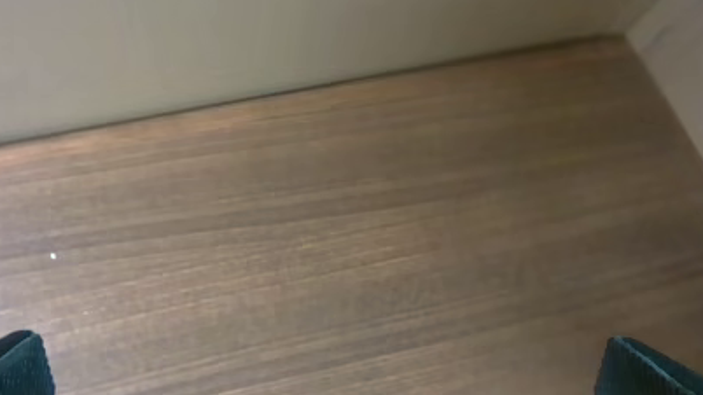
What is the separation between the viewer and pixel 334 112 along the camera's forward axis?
0.532 meters

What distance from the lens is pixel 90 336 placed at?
16.54 inches

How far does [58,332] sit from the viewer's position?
0.416 metres

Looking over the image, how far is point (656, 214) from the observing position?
1.811 ft

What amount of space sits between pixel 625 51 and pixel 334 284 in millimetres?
424

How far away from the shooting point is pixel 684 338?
19.94 inches

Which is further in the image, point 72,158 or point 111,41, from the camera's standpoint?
point 72,158

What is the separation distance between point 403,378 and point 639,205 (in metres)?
0.288

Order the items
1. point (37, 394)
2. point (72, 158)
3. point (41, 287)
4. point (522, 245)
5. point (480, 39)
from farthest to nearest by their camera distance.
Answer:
1. point (480, 39)
2. point (522, 245)
3. point (72, 158)
4. point (41, 287)
5. point (37, 394)

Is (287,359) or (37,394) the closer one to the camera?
(37,394)

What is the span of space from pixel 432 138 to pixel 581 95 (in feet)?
0.585

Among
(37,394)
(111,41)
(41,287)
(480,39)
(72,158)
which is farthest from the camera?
(480,39)

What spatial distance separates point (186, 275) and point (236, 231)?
0.176 feet

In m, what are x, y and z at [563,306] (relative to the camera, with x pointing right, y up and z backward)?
(0.180, -0.092, -0.498)

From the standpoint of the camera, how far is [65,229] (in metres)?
0.446

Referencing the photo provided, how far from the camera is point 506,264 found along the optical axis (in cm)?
50.3

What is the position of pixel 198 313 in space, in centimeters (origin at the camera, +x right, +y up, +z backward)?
(-11.9, -8.9, -44.1)

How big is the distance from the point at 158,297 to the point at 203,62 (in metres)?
0.191

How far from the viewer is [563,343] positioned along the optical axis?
485 millimetres

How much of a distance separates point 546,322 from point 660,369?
431 mm

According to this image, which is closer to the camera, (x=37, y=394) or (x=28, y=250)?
(x=37, y=394)

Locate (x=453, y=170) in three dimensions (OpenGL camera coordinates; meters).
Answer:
(0.094, 0.026, -0.531)

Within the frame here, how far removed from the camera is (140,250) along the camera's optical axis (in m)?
0.450
